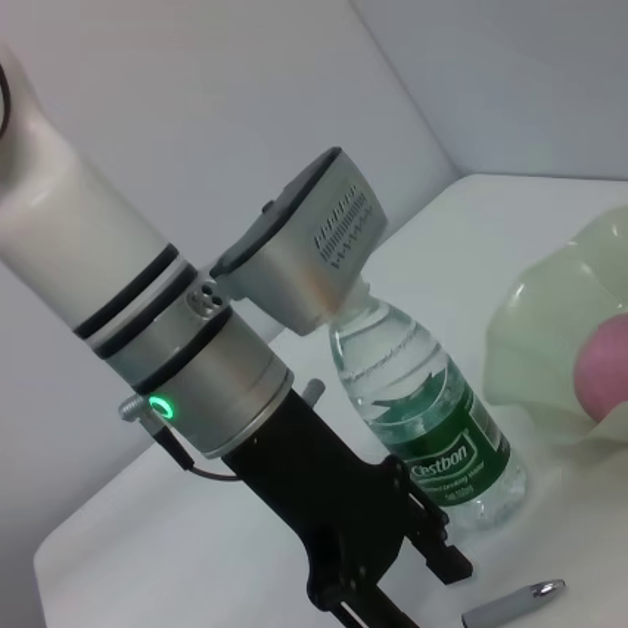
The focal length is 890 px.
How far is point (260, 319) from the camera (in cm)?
94.0
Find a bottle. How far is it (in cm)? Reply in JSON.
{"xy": [403, 384], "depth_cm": 47.2}
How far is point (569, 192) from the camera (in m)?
0.799
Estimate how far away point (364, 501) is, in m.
0.412
